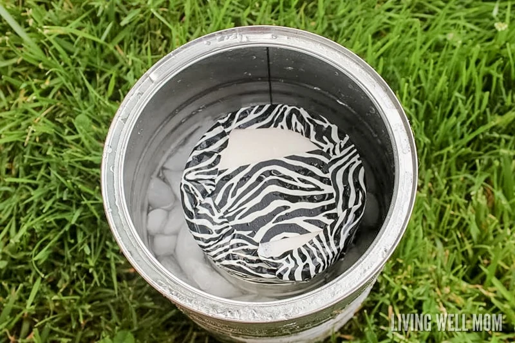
Based on this photo, what's the distance between the ice cube @ (211, 280) and the dented can lip @ (299, 301)? Roughly 4.4 inches.
the depth at the dented can lip? The depth is 16.5 inches.
Less than 9 inches between the lens and the ice cube @ (211, 280)? No
Compute the depth difference, the spot at pixel (469, 165) minus the spot at pixel (225, 66). It's 3.5 inches deeper.
Please give distance of the spot at pixel (469, 165) from the spot at pixel (85, 292). It comes to 10.6 inches.
What depth would a depth sensor at the camera report for the spot at pixel (206, 156)? Around 20.3 inches.
